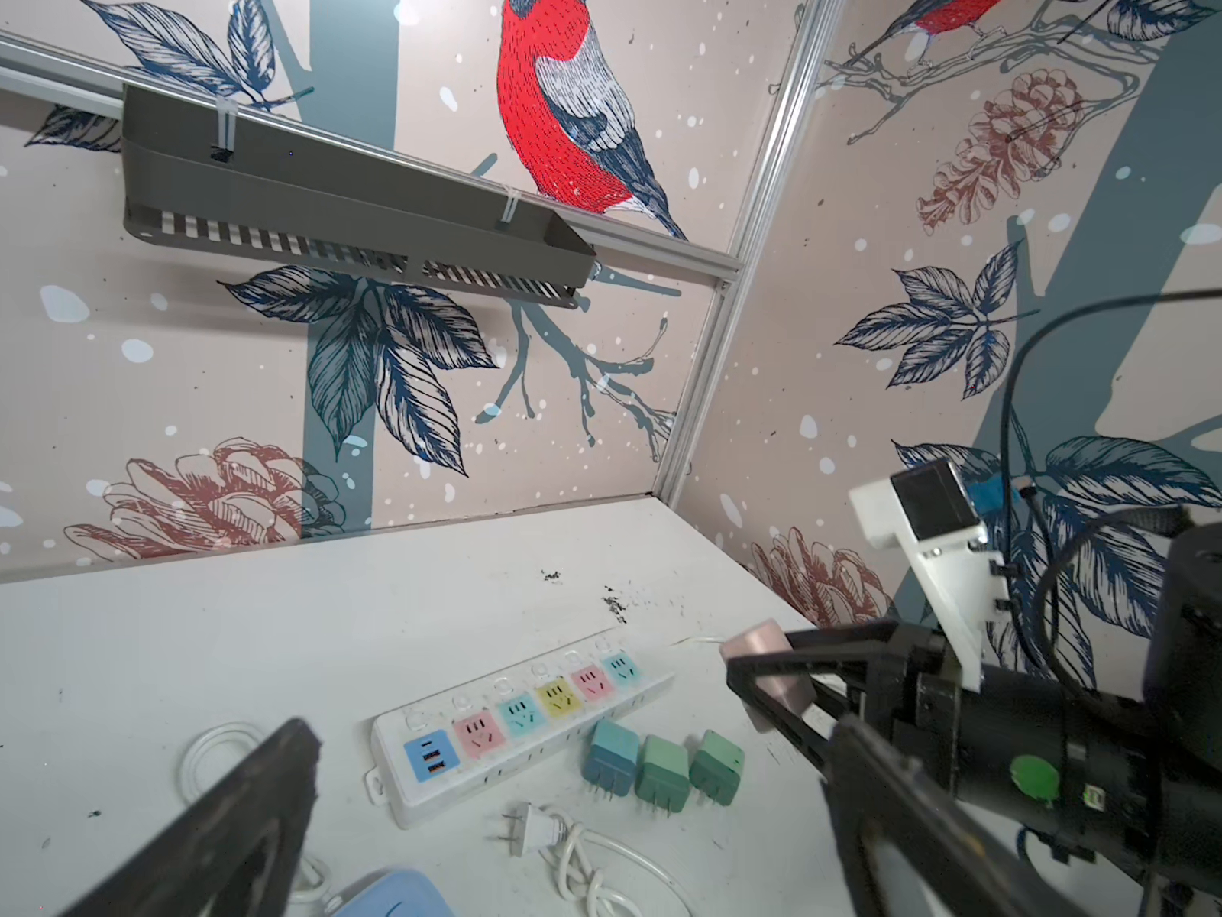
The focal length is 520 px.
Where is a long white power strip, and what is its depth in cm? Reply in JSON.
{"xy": [467, 737], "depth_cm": 42.4}
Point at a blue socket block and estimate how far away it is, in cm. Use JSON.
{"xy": [609, 769], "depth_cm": 43.9}
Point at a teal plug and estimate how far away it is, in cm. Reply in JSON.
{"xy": [716, 769], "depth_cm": 46.1}
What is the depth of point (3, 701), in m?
0.388
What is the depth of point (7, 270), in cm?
43.5
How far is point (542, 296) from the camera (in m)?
0.557
